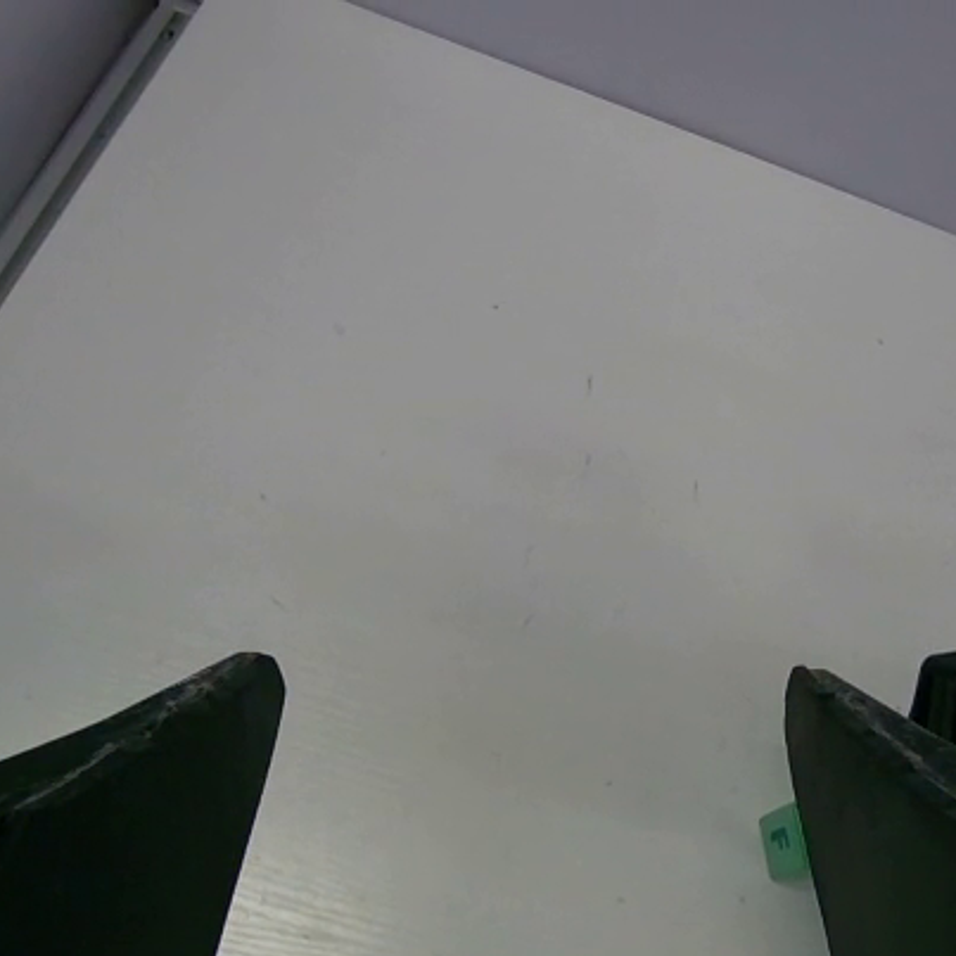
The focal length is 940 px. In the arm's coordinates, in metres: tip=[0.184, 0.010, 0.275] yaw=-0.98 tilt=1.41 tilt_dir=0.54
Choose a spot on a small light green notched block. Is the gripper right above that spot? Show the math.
Small light green notched block: pixel (784, 840)
Where the gripper would land: (354, 937)
Offset right in the picture ≈ 0.188 m
Offset up in the picture ≈ 0.050 m
Picture right, in the arm's axes = (cos(yaw), sin(yaw)) = (cos(-0.98), sin(-0.98)) = (0.557, -0.830)
Picture up, in the arm's axes = (-sin(yaw), cos(yaw)) = (0.830, 0.557)
Move = offset right × picture right + offset up × picture up = 0.188 × (0.557, -0.830) + 0.050 × (0.830, 0.557) = (0.146, -0.128) m
Goal = tip + move = (0.184, 0.010) + (0.146, -0.128) = (0.330, -0.118) m
Length of the move = √(0.146² + (-0.128)²) = 0.194 m
Lined up (within 0.02 m)? 0.194 ≥ 0.02, so no
